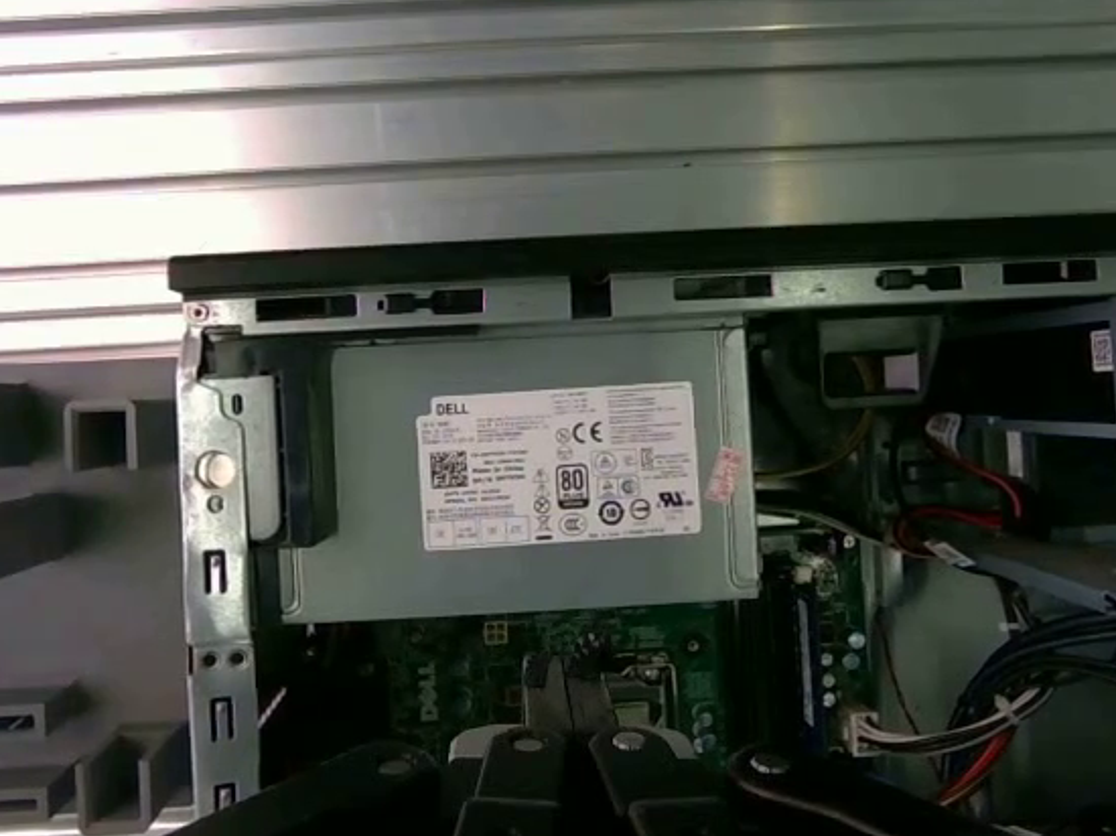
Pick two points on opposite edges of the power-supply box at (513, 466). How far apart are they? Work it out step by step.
Actual span ≈ 7.5 cm
Edges: (507, 337), (520, 609)
Apparent span = √((520 − 507)² + (609 − 337)²) = 272 px
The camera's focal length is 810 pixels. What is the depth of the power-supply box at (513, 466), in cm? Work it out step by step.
Distance = focal length × actual span ÷ apparent span = 810 × 7.5 ÷ 272 = 22.3 cm
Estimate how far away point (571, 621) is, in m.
0.361
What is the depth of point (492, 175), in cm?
38.5
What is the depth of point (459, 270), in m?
0.212
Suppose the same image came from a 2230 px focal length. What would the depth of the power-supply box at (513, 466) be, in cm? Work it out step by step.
Distance = focal length × actual span ÷ apparent span = 2230 × 7.5 ÷ 272 = 61.5 cm
